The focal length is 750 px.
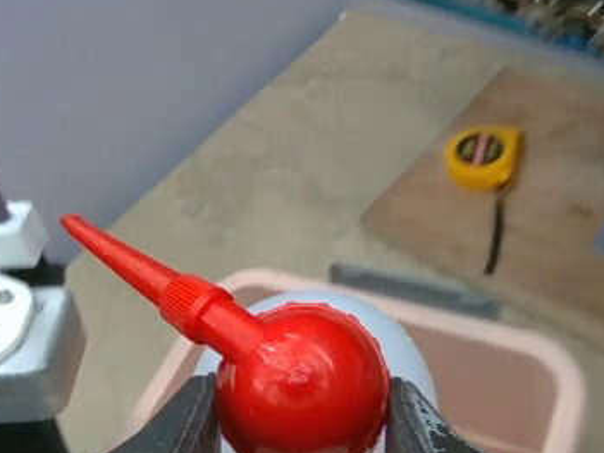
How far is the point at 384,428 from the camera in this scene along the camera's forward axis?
137 mm

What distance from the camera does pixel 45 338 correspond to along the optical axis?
0.252 metres

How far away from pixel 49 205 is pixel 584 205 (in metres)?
0.464

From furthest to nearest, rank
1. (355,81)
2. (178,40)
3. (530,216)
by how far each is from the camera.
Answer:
1. (355,81)
2. (178,40)
3. (530,216)

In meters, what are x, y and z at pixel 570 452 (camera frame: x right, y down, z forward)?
(0.117, 0.098, 0.324)

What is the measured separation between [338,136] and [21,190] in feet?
0.959

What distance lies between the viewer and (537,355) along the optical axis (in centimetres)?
35.4

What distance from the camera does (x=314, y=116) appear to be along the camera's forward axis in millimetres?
747

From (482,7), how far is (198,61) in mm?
466

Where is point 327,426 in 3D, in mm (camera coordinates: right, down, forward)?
(4, 34, 128)

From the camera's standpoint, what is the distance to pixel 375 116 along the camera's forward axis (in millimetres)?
722

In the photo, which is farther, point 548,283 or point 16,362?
point 548,283

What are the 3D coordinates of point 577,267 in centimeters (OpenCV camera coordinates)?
(19.9, 3.0, 53.7)

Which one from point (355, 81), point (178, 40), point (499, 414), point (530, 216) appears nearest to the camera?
point (499, 414)

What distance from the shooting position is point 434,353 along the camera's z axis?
0.400 meters

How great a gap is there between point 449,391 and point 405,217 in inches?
8.32

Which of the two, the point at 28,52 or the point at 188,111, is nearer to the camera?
the point at 28,52

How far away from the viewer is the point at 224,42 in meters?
0.761

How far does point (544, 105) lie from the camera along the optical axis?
652 millimetres

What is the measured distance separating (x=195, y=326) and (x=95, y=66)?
1.880ft

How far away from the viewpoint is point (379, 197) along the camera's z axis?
652 millimetres

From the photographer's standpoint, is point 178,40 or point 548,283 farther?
point 178,40

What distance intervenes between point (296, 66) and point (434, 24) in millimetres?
154
